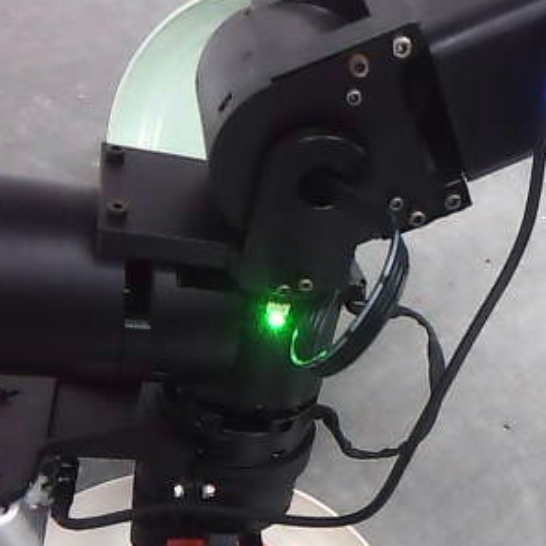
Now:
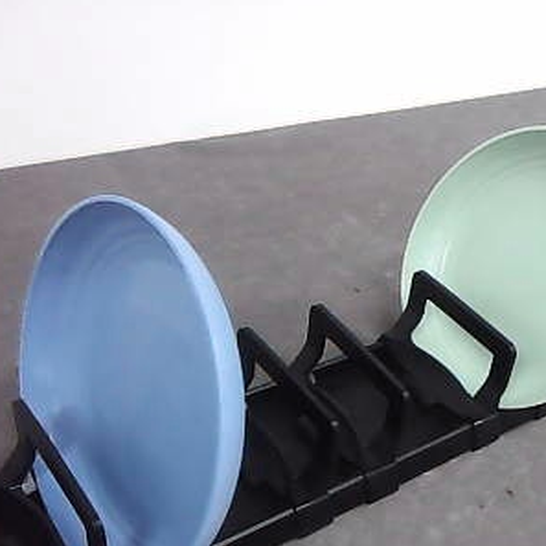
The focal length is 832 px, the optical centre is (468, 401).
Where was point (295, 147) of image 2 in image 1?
out of view
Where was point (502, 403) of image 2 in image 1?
hidden
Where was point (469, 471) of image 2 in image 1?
hidden
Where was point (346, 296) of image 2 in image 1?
hidden
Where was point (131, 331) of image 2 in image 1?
out of view
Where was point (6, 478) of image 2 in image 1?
out of view
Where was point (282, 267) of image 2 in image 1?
out of view
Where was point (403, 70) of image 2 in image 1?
out of view
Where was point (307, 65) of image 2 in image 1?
out of view
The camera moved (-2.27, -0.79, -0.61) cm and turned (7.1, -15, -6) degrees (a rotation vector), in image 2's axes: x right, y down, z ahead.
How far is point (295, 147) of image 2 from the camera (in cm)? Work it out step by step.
Same point in image 1: out of view, so can't triangulate
Estimated depth ≈ 86.3 cm
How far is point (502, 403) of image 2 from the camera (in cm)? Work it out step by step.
Same point in image 1: hidden, so can't triangulate
Estimated depth ≈ 57.4 cm
